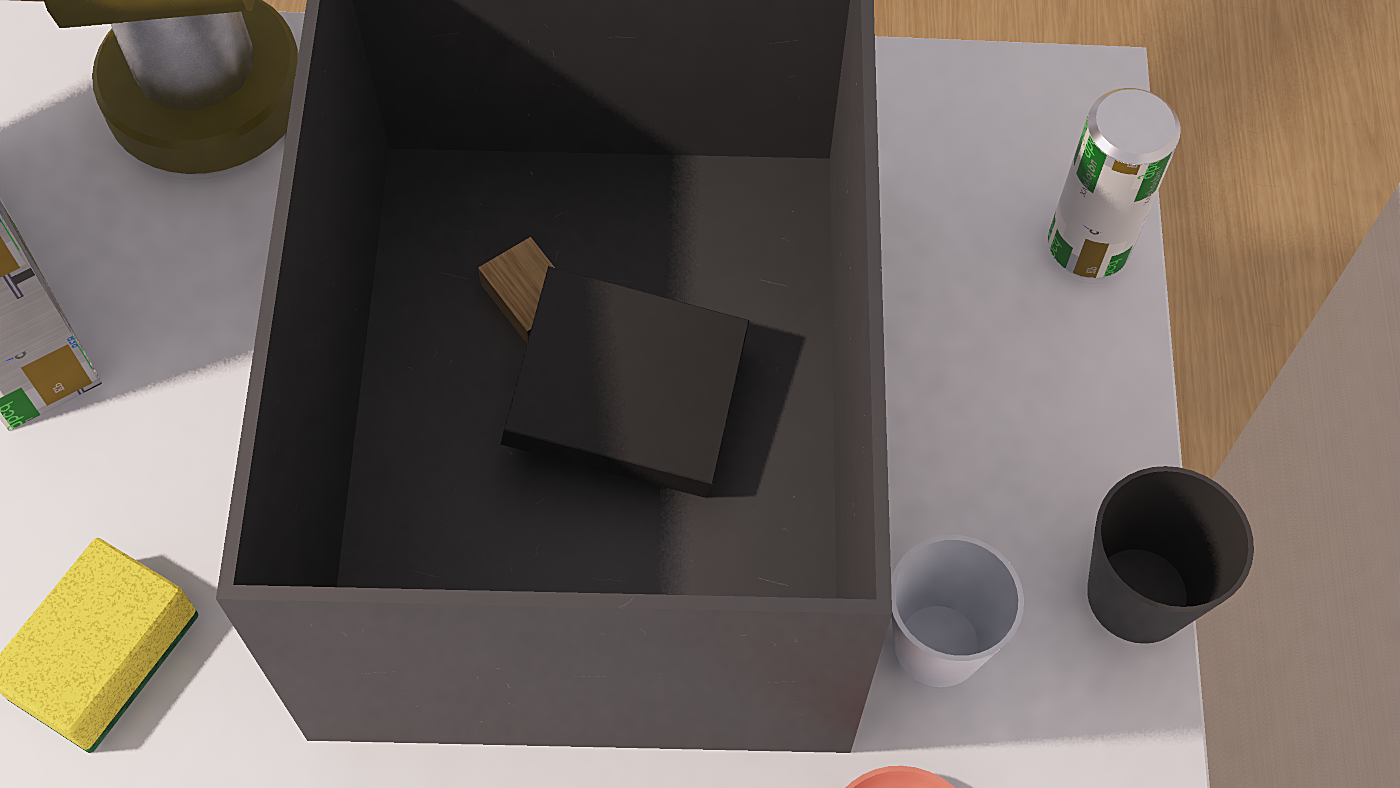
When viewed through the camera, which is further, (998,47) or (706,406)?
(998,47)

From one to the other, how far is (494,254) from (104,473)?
0.885 feet

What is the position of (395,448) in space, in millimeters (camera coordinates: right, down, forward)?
(-181, 32, 1074)

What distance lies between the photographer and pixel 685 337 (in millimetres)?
1062

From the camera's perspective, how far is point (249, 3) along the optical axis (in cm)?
107.2

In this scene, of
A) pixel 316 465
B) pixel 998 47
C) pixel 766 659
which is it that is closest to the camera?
pixel 766 659

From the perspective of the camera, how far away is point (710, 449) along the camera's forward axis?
3.416ft

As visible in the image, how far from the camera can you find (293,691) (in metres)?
0.92

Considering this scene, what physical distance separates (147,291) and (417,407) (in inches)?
7.59

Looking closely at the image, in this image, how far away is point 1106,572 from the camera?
0.96 metres

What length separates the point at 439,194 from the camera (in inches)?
45.54

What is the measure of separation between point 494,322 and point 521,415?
10.5cm

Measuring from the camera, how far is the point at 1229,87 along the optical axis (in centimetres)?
236.8

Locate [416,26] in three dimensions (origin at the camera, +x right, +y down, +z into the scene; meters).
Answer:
(-0.167, -0.216, 1.061)

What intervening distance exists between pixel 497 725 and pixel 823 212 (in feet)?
1.30

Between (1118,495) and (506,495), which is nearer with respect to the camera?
(1118,495)

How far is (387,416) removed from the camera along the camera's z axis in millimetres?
1084

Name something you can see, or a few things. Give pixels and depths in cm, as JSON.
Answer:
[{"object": "can", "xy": [1113, 181], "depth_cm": 103.9}, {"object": "sponge", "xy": [94, 644], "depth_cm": 97.8}]
